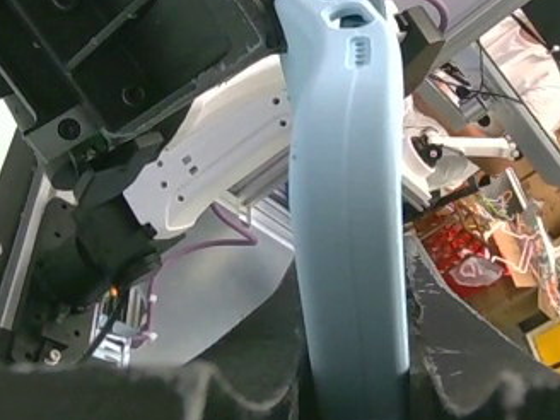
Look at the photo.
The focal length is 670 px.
Does pixel [507, 299] or pixel [207, 115] sit farther from the camera?

Pixel [507, 299]

Of the two, pixel [287, 284] and pixel [478, 245], which one is farther back?

Pixel [478, 245]

Find the depth of pixel [176, 53]. (in millimeters)

169mm

What's the camera's distance to pixel [309, 75], in millimeters?

90mm

What distance is pixel [178, 41] from the camera at, in millimeters?

164mm

